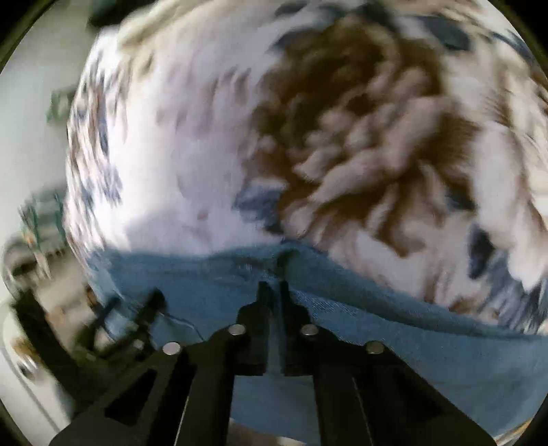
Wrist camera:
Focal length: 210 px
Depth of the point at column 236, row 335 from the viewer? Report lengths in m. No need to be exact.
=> Estimated at 0.07 m.
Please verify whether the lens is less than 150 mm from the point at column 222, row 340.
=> Yes
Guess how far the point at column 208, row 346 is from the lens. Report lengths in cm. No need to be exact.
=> Estimated at 7 cm.
